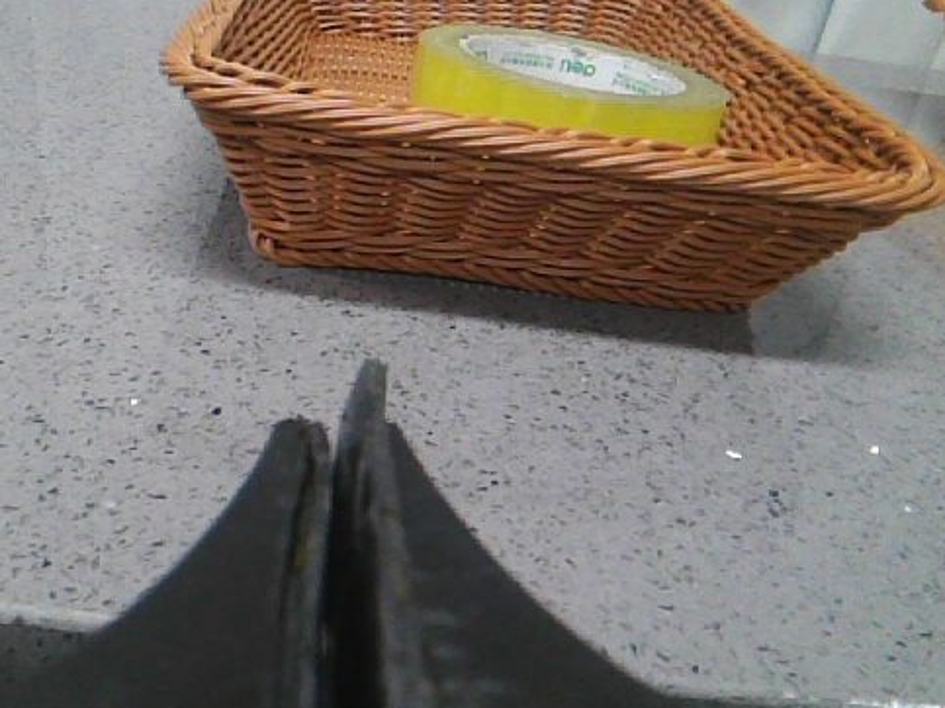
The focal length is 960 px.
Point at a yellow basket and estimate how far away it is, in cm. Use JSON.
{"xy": [942, 2], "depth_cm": 59.8}
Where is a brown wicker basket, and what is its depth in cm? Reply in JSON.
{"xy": [750, 231], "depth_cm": 29.0}
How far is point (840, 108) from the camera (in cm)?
34.5
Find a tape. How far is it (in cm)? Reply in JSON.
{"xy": [554, 90], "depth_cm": 30.0}
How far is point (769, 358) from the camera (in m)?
0.31
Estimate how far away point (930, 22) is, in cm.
75.7
